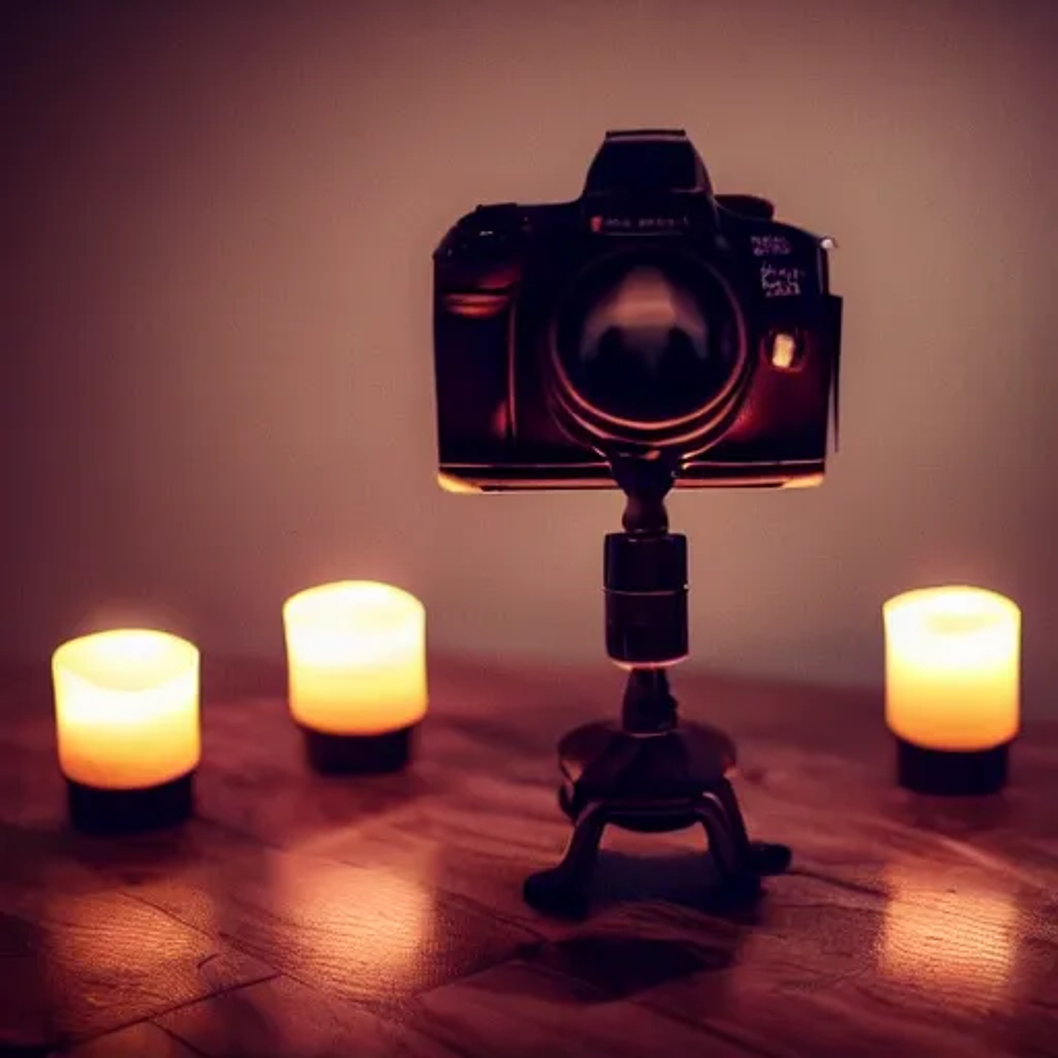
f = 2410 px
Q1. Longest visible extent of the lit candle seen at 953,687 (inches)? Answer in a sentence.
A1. The real-world length of the lit candle seen at 953,687 comes to approximately 3.1 in.

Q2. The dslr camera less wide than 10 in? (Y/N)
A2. Y

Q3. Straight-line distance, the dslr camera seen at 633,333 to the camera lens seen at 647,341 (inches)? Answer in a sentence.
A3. A string stretched from the dslr camera seen at 633,333 to the camera lens seen at 647,341 would measure 0.2 in.

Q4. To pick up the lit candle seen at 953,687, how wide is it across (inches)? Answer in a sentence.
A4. The lit candle seen at 953,687 has a width of 2.0 in.

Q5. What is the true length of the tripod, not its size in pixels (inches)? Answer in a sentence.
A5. Judging from the image, the tripod is about 6.2 in long.

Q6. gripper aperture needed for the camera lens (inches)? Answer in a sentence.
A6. The physical width of the camera lens comes out to 2.5 in.

